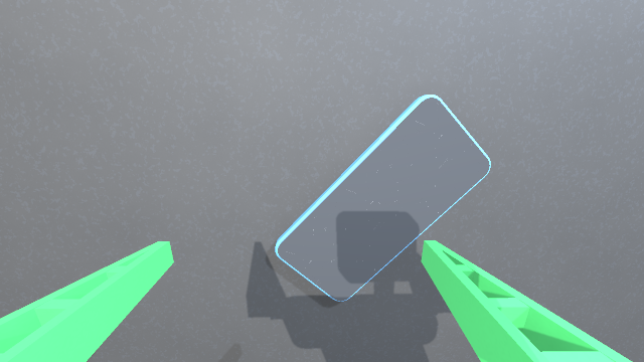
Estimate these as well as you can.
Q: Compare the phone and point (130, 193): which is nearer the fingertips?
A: the phone
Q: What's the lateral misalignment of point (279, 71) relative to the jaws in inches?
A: 0.7 inches to the left
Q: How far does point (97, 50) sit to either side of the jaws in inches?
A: 4.7 inches to the left
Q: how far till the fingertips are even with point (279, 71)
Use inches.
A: 3.1 inches
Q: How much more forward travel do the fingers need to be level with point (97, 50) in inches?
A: 2.8 inches
